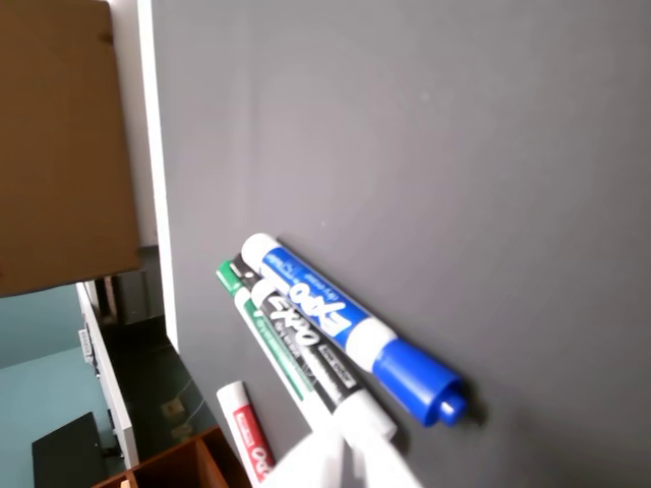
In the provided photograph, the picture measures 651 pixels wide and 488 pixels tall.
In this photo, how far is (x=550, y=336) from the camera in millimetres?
88

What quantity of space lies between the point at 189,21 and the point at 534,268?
24.3 cm

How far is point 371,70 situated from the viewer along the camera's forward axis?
115 mm

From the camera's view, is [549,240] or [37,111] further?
[37,111]

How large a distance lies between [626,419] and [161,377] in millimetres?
2681

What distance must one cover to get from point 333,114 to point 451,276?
7.3 cm

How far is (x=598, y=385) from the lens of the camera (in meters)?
0.081

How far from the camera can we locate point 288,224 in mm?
172

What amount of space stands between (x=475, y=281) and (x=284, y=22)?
0.415ft

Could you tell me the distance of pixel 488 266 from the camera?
0.317ft

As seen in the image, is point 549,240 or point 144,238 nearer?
point 549,240

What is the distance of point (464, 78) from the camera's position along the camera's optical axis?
0.302 feet

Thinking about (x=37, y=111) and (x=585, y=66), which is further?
(x=37, y=111)

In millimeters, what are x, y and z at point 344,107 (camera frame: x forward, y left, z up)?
(128, -8, 51)

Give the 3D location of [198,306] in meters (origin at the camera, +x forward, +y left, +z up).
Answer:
(0.316, 0.111, -0.051)

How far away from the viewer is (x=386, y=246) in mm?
124

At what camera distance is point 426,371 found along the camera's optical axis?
4.17 inches
